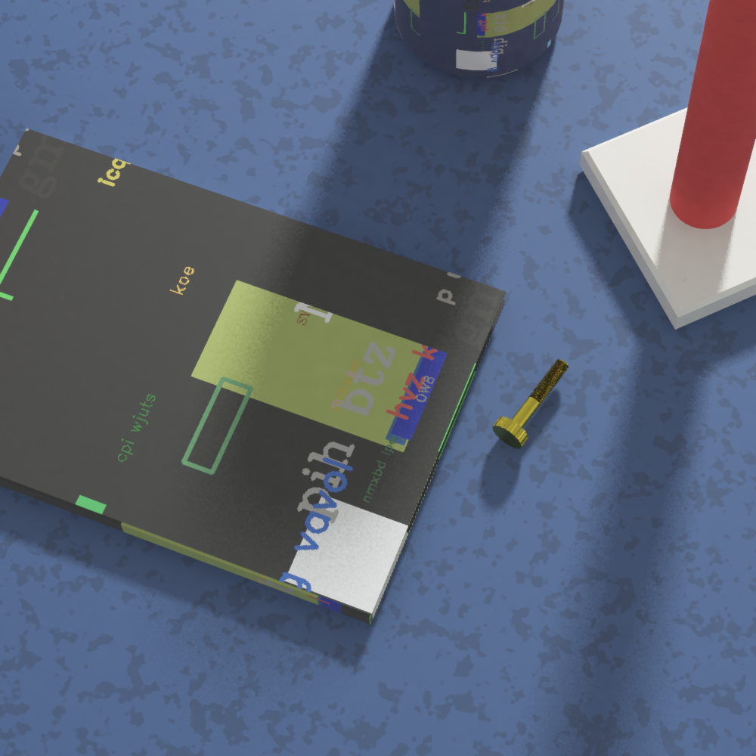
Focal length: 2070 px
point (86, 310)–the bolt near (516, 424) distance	18.4 cm
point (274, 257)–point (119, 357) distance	7.7 cm
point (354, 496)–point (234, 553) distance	5.2 cm
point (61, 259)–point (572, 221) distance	21.5 cm
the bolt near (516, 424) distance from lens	82.1 cm
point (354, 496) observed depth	81.5 cm
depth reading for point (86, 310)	85.2 cm
